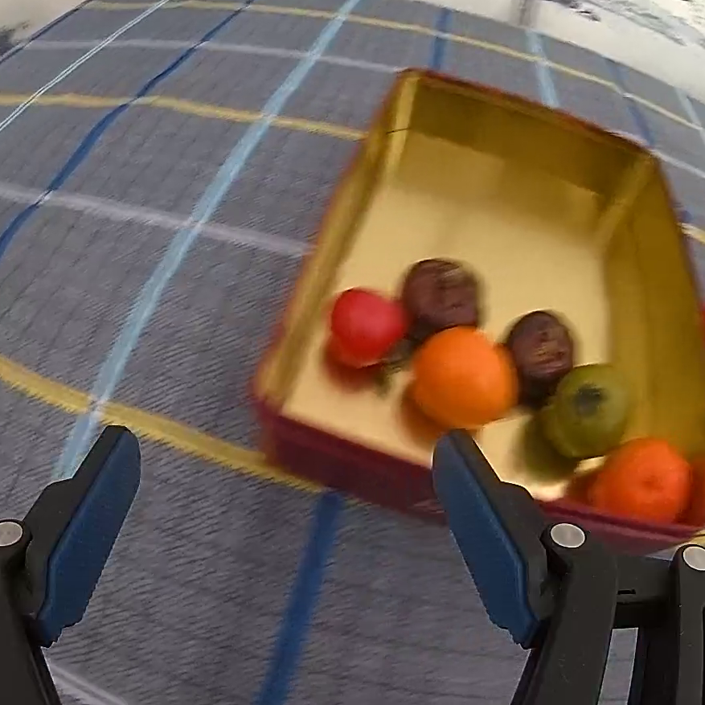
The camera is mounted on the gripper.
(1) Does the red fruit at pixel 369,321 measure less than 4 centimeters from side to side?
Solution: yes
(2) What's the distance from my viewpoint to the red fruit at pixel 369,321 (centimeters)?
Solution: The red fruit at pixel 369,321 has a depth from the camera of 18.8 centimeters.
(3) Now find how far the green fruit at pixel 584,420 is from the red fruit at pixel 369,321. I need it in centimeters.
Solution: As the crow flies, the red fruit at pixel 369,321 to the green fruit at pixel 584,420 is 9.2 centimeters.
